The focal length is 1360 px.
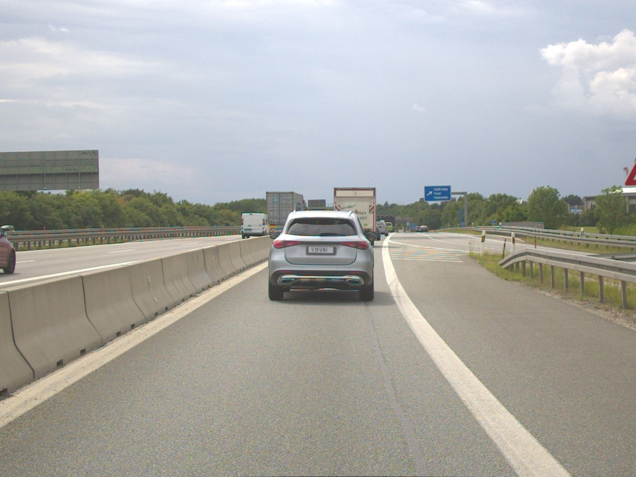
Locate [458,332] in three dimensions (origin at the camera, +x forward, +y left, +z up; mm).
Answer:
(17723, -1835, -1217)

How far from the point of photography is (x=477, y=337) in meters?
17.1

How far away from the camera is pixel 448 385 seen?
481 inches

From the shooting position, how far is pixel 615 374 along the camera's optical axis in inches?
516

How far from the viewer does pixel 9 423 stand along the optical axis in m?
9.93

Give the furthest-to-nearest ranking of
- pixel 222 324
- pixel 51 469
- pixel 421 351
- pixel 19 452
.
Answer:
pixel 222 324
pixel 421 351
pixel 19 452
pixel 51 469

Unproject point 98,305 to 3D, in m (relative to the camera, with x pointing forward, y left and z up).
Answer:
(16.15, 2.60, -0.79)

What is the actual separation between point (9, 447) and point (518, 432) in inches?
137

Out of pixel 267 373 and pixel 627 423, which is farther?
pixel 267 373

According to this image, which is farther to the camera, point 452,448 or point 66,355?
point 66,355

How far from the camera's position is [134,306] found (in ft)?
60.7

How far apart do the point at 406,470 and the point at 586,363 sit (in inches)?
246

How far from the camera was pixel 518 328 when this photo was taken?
18285mm

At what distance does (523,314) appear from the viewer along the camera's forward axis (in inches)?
814

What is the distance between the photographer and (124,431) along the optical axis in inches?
374

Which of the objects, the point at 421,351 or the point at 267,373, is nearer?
the point at 267,373

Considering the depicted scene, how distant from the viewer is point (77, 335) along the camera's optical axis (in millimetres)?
14484

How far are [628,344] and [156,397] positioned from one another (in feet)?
23.1

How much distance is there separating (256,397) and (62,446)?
2834 millimetres

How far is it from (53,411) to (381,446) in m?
2.83

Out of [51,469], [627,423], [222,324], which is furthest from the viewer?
[222,324]

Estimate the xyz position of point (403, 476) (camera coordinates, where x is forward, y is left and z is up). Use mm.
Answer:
(7867, -495, -1366)

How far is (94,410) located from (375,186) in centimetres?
6028
